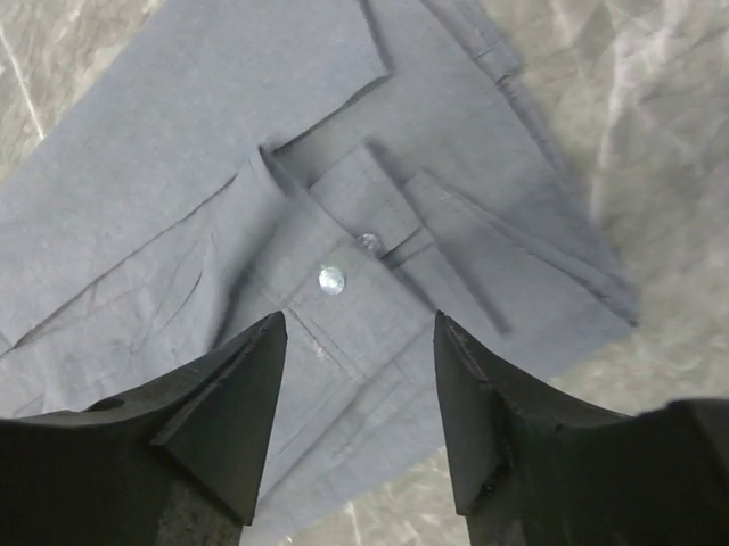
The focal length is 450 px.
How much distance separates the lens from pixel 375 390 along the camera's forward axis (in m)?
0.235

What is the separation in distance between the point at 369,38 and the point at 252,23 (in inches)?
2.36

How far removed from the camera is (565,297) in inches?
8.12

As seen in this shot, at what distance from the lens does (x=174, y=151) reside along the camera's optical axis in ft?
0.760

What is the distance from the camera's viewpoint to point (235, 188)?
8.93 inches

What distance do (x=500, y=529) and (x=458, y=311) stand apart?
14.4 centimetres

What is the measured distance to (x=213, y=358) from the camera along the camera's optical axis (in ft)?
0.337

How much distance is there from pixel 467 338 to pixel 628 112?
0.138 m

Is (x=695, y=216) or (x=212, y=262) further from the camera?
(x=212, y=262)

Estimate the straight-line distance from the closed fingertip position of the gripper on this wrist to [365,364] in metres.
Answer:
0.089

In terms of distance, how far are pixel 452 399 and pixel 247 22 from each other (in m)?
0.200

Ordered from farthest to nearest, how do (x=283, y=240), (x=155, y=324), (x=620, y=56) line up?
(x=155, y=324) > (x=283, y=240) > (x=620, y=56)

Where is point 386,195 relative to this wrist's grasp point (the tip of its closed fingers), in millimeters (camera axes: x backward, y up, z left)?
(-56, 53, -11)

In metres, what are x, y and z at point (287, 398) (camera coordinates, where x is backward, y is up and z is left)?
(-0.245, -0.070, 0.047)

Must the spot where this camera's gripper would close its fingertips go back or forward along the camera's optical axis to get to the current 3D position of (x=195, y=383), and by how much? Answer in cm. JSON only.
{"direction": "back", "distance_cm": 6.2}

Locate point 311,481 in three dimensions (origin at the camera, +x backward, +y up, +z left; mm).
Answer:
(-252, -119, 35)

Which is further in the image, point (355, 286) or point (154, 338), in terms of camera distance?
point (154, 338)

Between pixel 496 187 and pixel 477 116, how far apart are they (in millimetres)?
32

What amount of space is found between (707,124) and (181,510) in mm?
226

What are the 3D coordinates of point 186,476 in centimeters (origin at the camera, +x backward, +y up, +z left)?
(-7.3, -3.4, 3.1)

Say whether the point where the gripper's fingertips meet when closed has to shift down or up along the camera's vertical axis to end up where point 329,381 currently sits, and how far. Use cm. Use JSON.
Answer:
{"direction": "down", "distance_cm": 4.1}

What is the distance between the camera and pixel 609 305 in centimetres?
20.3

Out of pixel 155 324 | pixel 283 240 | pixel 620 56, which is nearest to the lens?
pixel 620 56

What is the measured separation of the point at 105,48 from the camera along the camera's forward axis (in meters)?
0.231

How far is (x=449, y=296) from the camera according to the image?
0.708ft

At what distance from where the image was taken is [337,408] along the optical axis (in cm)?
24.1

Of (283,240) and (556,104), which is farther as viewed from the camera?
(283,240)
